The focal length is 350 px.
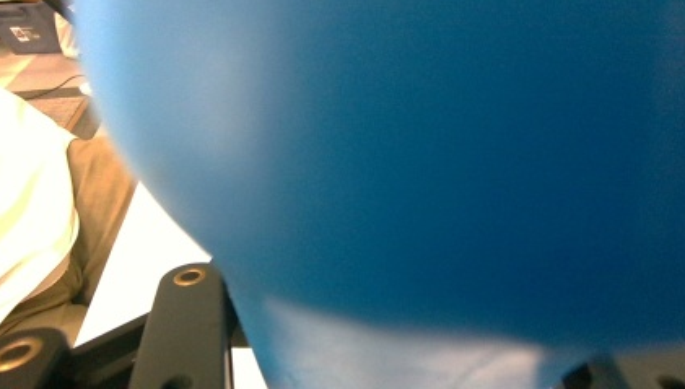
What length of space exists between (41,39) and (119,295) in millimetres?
2142

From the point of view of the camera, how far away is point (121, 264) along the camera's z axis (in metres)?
0.193

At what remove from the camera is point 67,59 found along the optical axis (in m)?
1.658

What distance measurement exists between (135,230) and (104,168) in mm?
201

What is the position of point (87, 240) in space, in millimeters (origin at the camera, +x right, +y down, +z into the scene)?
(-251, 45, 344)

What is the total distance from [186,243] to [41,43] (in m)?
2.146

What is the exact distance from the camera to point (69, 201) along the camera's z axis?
0.326 meters

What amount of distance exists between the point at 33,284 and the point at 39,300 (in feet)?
0.076

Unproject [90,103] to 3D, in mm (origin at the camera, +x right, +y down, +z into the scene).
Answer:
(-1007, -364, 1396)

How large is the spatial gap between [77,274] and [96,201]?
7.2 centimetres

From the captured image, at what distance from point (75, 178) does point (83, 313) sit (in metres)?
0.131

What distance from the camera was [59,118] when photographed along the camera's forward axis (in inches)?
52.67

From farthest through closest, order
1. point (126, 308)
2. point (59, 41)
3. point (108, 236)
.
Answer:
point (59, 41) → point (108, 236) → point (126, 308)

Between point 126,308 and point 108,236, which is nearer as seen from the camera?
point 126,308

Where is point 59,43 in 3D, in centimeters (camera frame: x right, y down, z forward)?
(-136.3, -72.9, 168.3)

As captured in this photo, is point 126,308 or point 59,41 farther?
point 59,41

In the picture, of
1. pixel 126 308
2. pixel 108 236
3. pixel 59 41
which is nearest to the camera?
pixel 126 308

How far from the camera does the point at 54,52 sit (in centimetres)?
171.2

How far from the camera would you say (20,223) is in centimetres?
29.3

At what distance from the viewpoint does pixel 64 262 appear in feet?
1.007

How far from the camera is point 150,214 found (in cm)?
21.7

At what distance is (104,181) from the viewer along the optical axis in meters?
0.358
